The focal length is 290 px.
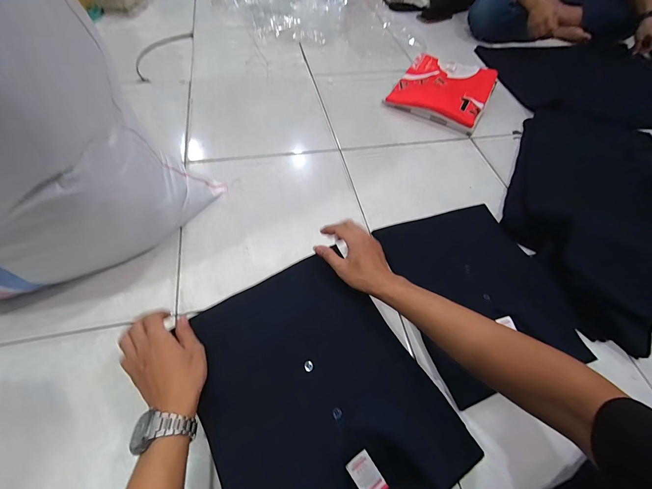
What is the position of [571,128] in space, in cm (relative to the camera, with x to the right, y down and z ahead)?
(70.2, -33.2, 83.7)

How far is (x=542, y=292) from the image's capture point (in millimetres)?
568

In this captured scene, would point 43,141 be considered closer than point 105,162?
Yes

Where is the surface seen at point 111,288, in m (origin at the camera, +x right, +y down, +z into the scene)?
(-0.393, 0.081, 0.535)

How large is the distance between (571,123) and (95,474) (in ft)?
4.21

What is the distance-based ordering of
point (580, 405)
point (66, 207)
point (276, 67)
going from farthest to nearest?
point (276, 67)
point (66, 207)
point (580, 405)

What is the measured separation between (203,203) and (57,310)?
12.45 inches

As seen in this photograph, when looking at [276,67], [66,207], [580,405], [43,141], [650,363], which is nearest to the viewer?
[580,405]

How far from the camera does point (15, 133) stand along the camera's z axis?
293 mm

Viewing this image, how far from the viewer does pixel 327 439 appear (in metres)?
0.37

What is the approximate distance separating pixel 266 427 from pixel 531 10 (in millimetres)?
1567

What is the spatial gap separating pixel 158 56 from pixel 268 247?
2.776 ft

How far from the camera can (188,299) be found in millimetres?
537

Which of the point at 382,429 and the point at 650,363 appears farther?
the point at 650,363

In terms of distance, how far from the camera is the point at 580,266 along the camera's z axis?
57.8 centimetres

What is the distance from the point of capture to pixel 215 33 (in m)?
1.08

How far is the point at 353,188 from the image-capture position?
72.2cm

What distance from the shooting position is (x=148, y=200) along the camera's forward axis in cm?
50.9

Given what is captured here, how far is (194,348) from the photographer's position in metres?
0.39

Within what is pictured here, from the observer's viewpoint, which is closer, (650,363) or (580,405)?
(580,405)

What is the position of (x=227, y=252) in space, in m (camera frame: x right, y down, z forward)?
(-0.202, 0.017, 0.601)

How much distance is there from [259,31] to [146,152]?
880mm

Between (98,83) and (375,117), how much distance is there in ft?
2.33
